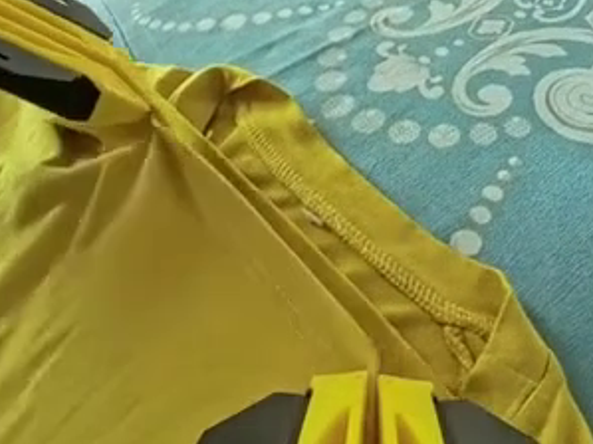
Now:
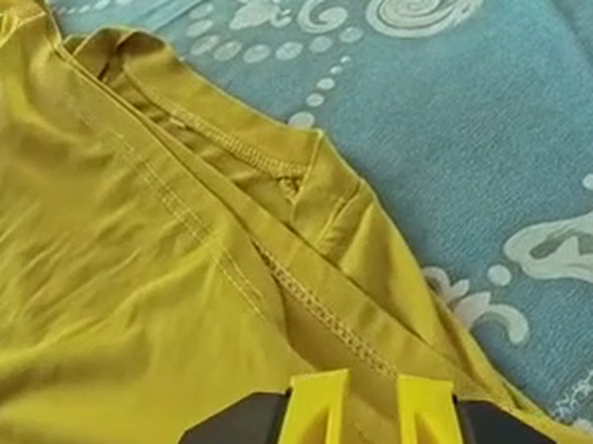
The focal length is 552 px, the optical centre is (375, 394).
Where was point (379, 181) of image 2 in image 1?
[561, 345]
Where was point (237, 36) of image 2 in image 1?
[378, 102]
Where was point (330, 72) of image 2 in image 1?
[496, 176]
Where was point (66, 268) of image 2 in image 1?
[172, 398]
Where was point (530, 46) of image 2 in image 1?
out of view
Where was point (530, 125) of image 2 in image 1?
out of view
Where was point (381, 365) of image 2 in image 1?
out of view
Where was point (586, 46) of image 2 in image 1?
out of view
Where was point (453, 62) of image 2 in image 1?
out of view
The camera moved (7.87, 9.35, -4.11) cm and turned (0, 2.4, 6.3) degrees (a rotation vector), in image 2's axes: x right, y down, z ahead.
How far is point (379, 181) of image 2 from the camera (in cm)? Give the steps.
In image 1: (561, 345)
Lens distortion: too large to triangulate
Estimated depth ≈ 32.2 cm
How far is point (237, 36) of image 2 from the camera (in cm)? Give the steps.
In image 1: (378, 102)
Lens distortion: too large to triangulate
Estimated depth ≈ 39.0 cm
